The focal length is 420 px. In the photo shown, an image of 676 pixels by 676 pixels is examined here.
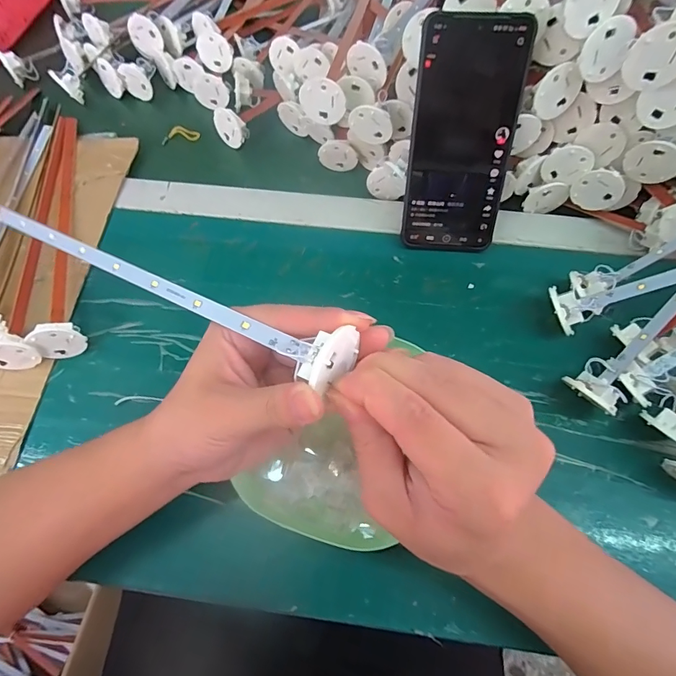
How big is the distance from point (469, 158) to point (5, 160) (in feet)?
1.471

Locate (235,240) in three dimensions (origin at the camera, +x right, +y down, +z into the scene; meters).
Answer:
(-0.092, -0.088, 0.373)

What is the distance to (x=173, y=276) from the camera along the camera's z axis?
35.6 cm

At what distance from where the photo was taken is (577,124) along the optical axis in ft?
1.144

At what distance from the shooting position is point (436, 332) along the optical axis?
0.339m

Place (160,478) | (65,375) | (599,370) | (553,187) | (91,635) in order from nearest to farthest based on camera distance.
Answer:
(160,478)
(599,370)
(65,375)
(553,187)
(91,635)

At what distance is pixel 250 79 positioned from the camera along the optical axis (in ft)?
1.491

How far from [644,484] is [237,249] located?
360mm

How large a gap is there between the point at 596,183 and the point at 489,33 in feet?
0.493

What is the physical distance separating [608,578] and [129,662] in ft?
1.545

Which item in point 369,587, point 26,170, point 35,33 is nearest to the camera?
point 369,587

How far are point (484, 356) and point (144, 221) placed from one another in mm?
325

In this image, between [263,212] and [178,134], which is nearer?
[263,212]

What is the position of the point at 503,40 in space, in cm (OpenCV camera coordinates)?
(11.4, -20.6, 28.7)

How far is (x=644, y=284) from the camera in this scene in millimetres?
296

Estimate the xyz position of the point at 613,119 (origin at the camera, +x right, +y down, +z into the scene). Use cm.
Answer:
(22.7, -18.0, 34.2)

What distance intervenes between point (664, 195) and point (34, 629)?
3.710ft

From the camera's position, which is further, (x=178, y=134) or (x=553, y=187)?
(x=178, y=134)

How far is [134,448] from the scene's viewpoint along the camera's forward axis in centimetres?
21.9

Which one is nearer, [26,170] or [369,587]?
[369,587]

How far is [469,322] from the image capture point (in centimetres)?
33.9

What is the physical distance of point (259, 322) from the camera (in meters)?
0.208

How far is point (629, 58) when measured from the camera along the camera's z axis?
266 mm
